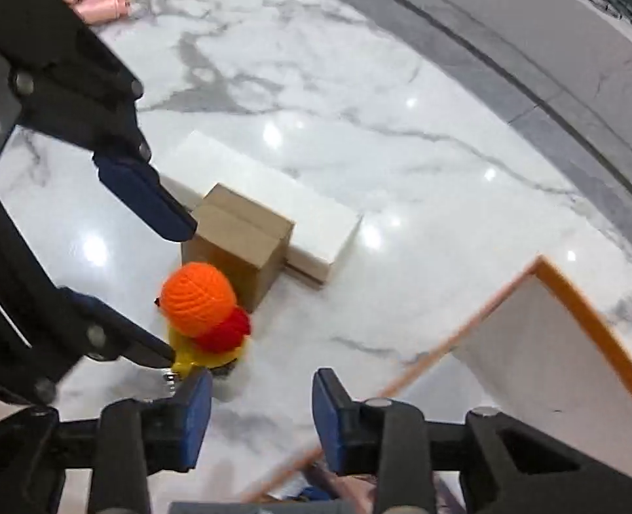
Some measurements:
Measured from the camera, pixel <295, 110> is 46 cm away.
In camera coordinates, pixel <421, 198> has a depth of 43 cm.
Of the two, pixel <18, 442> and pixel <226, 130>, the one nearest the camera is pixel <18, 442>.
